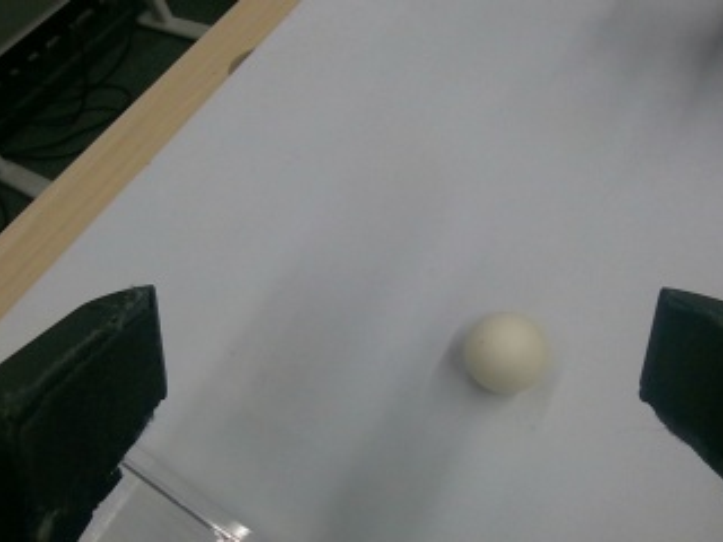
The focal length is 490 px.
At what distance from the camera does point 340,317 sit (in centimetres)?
29.7

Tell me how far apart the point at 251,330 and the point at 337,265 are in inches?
2.65

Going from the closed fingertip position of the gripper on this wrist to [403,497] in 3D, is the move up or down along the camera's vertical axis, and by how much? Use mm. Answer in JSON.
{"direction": "down", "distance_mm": 105}

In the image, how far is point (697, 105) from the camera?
0.33 m

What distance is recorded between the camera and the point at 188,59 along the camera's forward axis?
1.586ft

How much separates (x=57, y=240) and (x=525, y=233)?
35.1 centimetres

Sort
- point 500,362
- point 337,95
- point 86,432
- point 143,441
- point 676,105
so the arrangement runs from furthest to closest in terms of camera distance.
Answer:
point 337,95 → point 676,105 → point 143,441 → point 500,362 → point 86,432

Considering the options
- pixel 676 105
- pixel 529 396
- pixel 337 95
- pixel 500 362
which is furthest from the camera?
pixel 337 95

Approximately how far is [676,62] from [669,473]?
0.29 m

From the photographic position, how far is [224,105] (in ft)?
1.35

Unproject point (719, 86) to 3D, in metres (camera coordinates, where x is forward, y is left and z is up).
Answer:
(0.338, -0.248, 0.128)

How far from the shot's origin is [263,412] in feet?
0.90

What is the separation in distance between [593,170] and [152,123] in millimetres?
365

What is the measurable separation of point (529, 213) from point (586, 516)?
0.17 meters

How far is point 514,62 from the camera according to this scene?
1.256ft

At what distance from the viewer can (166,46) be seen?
5.526ft

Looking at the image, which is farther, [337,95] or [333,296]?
[337,95]

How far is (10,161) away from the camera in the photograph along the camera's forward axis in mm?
1491

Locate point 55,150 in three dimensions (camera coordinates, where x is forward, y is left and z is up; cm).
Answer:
(150.7, 94.9, 37.5)

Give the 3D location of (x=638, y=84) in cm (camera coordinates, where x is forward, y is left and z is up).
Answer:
(35.1, -19.9, 13.4)

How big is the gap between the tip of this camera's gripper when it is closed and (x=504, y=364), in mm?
136

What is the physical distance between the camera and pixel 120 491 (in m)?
0.26

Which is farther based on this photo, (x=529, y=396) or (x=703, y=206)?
(x=703, y=206)

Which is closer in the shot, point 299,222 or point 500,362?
point 500,362

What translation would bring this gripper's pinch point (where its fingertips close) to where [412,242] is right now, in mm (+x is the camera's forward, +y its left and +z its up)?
(201, -23, 26)

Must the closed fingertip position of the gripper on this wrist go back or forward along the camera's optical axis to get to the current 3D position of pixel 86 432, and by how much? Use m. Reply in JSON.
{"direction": "back", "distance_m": 0.049}

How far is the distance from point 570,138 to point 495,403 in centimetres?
19.3
